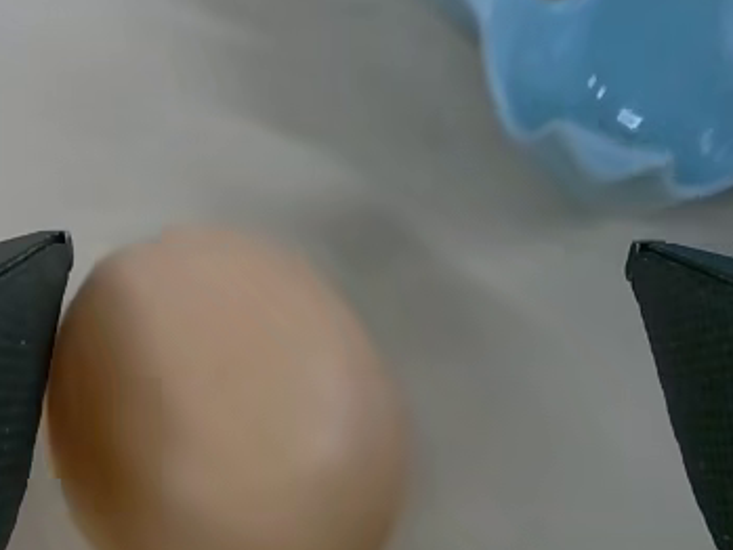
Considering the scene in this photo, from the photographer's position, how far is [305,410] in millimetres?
84

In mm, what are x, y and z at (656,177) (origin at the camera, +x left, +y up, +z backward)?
(-41, 14, -119)

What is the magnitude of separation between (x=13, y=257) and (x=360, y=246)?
0.223ft

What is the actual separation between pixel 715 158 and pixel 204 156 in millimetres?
90

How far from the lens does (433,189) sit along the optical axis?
0.15 m

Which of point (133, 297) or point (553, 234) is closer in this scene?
point (133, 297)

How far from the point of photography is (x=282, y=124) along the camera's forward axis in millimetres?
159

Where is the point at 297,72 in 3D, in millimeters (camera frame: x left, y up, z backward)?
(15, 42, -169)

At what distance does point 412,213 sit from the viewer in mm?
148

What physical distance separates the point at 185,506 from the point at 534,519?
52 mm

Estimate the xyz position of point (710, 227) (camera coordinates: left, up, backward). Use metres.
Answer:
(-0.063, 0.009, -0.155)

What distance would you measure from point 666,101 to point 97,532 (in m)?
0.12

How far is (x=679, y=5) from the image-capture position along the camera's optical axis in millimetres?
147

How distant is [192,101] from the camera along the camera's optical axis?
0.526 feet

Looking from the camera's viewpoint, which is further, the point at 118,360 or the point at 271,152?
the point at 271,152

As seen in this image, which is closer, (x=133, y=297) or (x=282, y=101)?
(x=133, y=297)

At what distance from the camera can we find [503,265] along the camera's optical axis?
5.63 inches

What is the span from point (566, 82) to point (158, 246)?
0.269 ft

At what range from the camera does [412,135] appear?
6.33 inches

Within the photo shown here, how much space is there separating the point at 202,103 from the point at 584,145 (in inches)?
3.00

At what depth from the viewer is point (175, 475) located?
0.08 metres
